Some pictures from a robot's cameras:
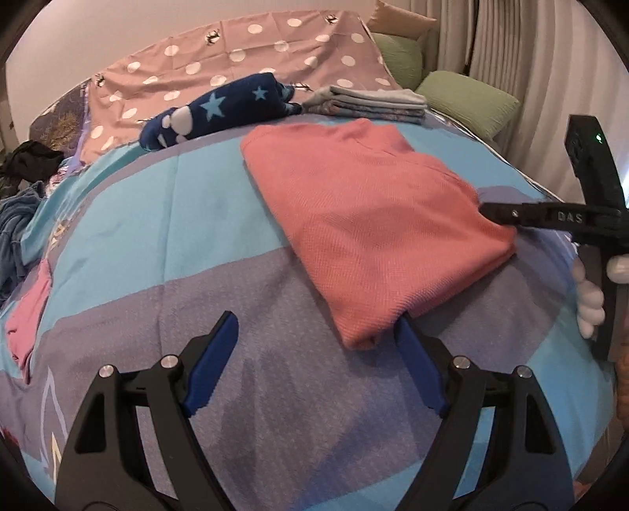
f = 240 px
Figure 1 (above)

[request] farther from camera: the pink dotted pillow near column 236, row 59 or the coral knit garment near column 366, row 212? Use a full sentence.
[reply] Of the pink dotted pillow near column 236, row 59 and the coral knit garment near column 366, row 212, the more remote from the camera is the pink dotted pillow.
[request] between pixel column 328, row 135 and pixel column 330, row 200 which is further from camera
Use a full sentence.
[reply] Of pixel column 328, row 135 and pixel column 330, row 200, the more remote from the camera is pixel column 328, row 135.
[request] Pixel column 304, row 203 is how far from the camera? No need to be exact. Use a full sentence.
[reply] The distance between the lens and pixel column 304, row 203 is 0.16 metres.
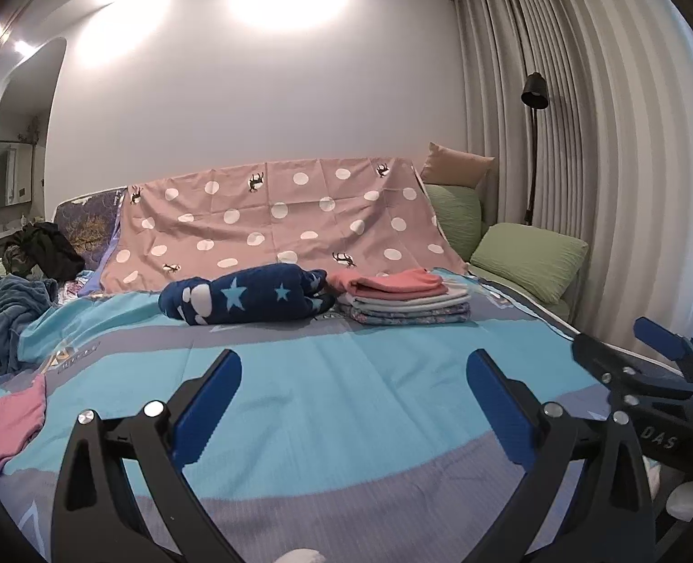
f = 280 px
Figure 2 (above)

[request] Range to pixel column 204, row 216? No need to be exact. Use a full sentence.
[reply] Relative to the camera, pixel column 204, row 216 sits at a depth of 1.03 metres.
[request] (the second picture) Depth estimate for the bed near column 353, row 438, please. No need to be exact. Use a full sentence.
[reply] From the lens, the bed near column 353, row 438 is about 0.23 metres away.
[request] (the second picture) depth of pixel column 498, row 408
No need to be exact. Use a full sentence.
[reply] The distance from the camera to pixel column 498, row 408 comes out to 0.08 metres.
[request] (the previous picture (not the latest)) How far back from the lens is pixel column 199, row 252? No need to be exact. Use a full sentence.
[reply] Seen from the camera, pixel column 199, row 252 lies at a depth of 0.18 metres.
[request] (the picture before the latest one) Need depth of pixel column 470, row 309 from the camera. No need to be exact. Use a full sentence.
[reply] The depth of pixel column 470, row 309 is 0.14 metres.
